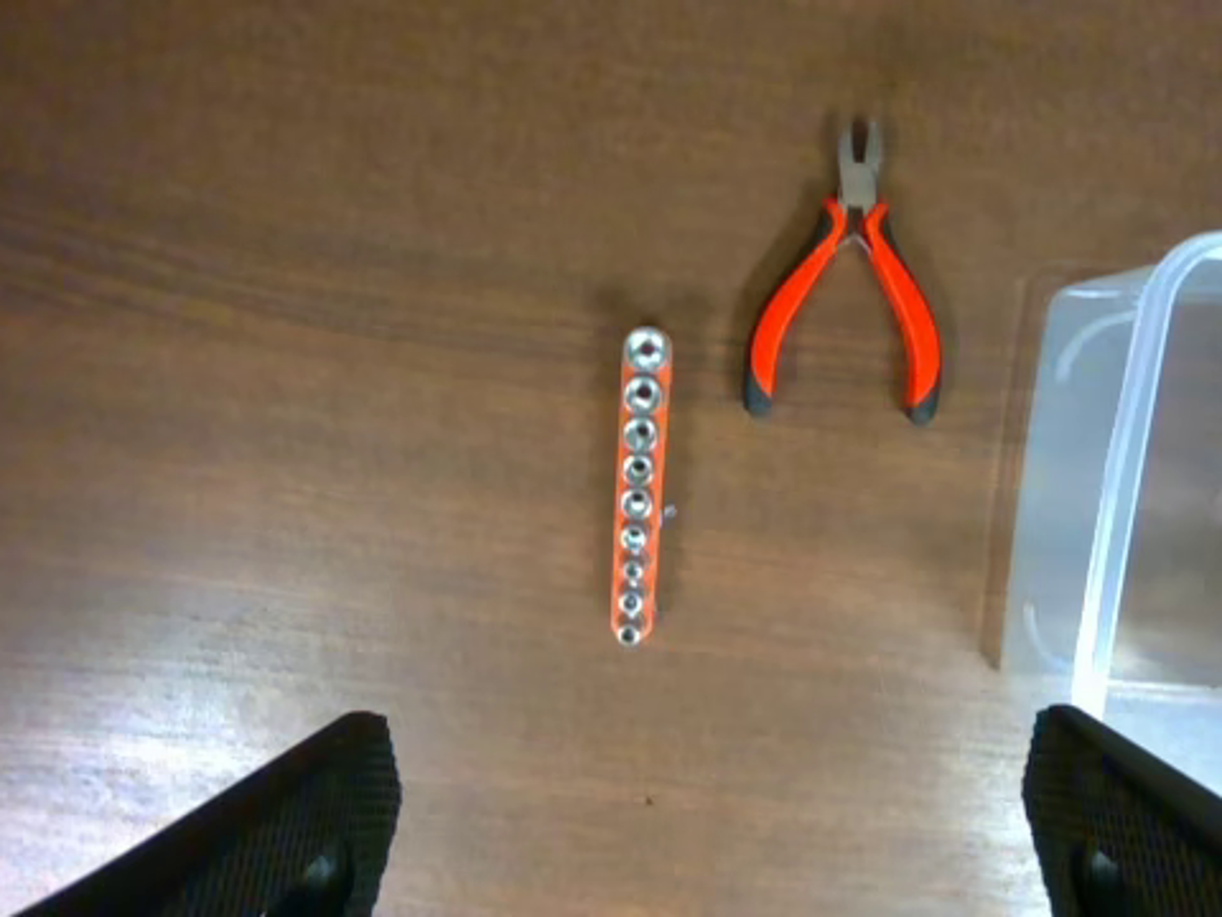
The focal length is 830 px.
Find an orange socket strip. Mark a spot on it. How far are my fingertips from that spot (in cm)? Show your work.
Where the fingertips would meet: at (709, 752), depth ≈ 9.5 cm
Orange socket strip: at (645, 373), depth ≈ 29.8 cm
Forward = object depth - fingertip depth = 29.8 - 9.5 = 20.3 cm
Right of the fingertips ≈ -2.5 cm
Down from the fingertips ≈ -6.5 cm
Straight-line distance = √(forward² + right² + down²) = √(20.3² + (-2.5)² + (-6.5)²) = 21.5 cm
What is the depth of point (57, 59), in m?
0.30
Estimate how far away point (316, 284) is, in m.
0.31
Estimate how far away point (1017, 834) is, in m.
0.35
